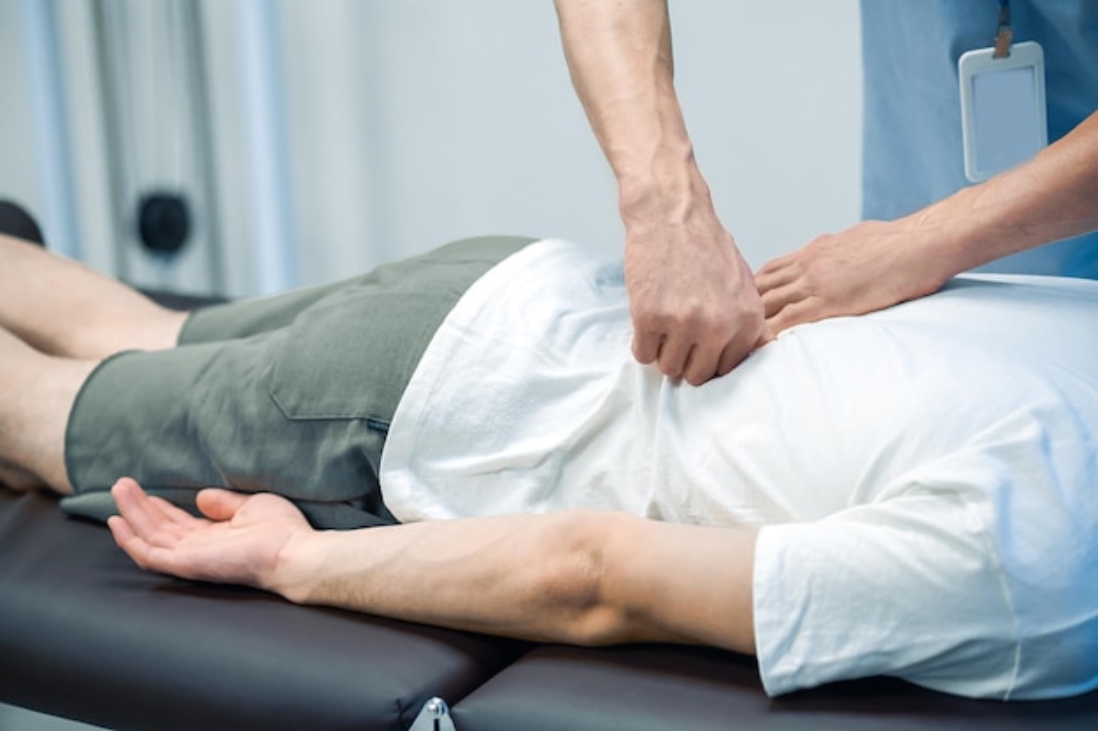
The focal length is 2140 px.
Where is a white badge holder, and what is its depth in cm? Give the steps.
Position in the image: (1002, 107)
Endpoints: (988, 177), (1014, 44)
Span in the image = sqrt((1014 - 988)**2 + (177 - 44)**2) = 136 px
Real span ~ 11.4 cm
Depth = focal length * real span / span in the image = 2140 * 11.4 / 136 = 179.4 cm
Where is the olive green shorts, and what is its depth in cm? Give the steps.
Position in the image: (272, 391)
Endpoints: (62, 503), (528, 241)
Span in the image = sqrt((528 - 62)**2 + (503 - 241)**2) = 535 px
Real span ~ 45.2 cm
Depth = focal length * real span / span in the image = 2140 * 45.2 / 535 = 180.8 cm
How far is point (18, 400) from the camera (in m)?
1.939
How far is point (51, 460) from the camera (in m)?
1.921
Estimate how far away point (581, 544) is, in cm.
155.0
